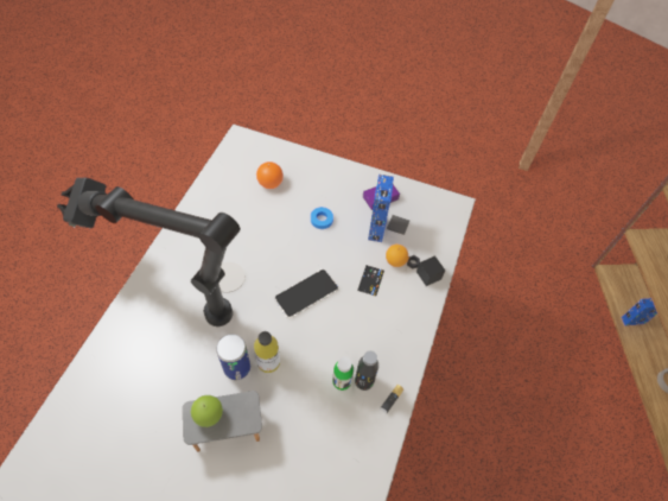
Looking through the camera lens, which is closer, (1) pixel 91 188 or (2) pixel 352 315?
(1) pixel 91 188

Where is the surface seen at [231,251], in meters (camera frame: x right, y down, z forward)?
(-0.277, 0.002, 1.471)

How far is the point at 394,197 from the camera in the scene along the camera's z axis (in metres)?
1.571

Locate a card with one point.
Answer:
[370,280]

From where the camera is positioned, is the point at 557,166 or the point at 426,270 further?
the point at 557,166

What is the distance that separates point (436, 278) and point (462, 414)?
808 mm

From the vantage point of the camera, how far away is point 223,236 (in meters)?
0.980

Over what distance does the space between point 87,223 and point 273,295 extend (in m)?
0.471

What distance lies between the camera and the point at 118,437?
3.912 feet

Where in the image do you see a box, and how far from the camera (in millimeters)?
[381,208], 1381 millimeters

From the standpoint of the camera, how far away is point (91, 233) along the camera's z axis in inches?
92.99

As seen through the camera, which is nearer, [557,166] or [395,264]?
[395,264]

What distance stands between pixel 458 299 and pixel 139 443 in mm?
1446

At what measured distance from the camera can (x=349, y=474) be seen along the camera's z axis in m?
1.170

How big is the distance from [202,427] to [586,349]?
5.404ft

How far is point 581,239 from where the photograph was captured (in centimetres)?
245.6

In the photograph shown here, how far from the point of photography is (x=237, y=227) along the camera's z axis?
100.3 centimetres

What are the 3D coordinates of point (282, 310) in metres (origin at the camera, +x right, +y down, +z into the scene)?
(-0.129, 0.152, 1.371)

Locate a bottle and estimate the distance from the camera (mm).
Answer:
[367, 371], 1180 mm

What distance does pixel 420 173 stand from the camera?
2630 millimetres
